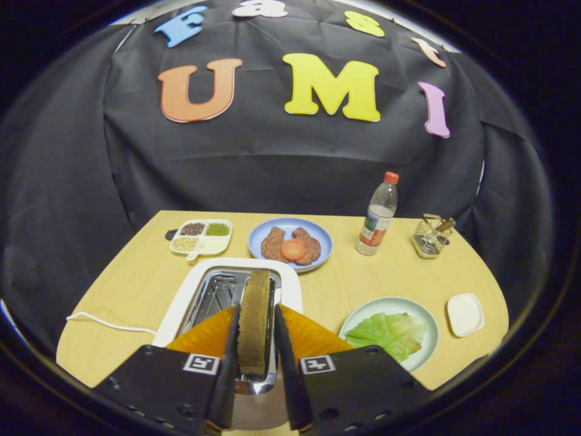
1. How far is the point at (163, 339) from where the picture was taken?
4 inches
2. From the camera, how far is the point at (289, 220)?
22 inches
3. I want to know how far the point at (232, 86) is from the camera.
20 inches
4. Which one is deeper in the image, the point at (321, 89) or the point at (115, 258)?
The point at (321, 89)
5. Along the viewing direction, how far away is the point at (366, 325)?
10 inches
6. Depth of the point at (201, 295) from the viewer?
6 inches
